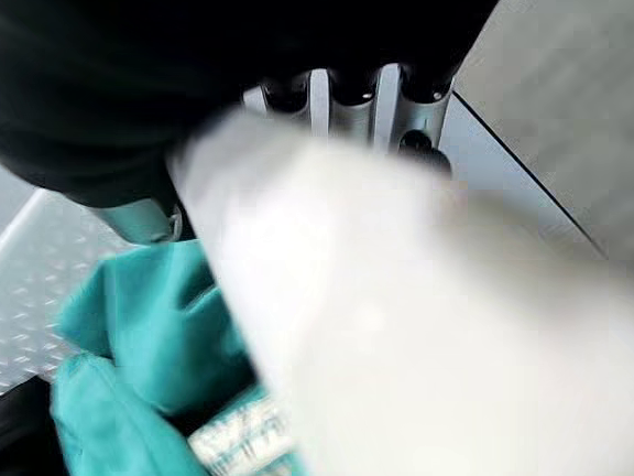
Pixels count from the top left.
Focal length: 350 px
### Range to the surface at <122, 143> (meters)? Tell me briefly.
I'd say 0.063 m.

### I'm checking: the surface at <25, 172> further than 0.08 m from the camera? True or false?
false

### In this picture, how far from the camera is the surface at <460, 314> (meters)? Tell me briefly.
Somewhere near 0.039 m.

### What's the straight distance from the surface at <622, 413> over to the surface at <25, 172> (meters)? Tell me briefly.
Just about 0.086 m.

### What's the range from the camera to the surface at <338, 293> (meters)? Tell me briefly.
Roughly 0.043 m.

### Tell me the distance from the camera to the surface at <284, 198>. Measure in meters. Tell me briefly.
About 0.049 m from the camera.

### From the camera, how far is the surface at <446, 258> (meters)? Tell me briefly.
Looks like 0.040 m.

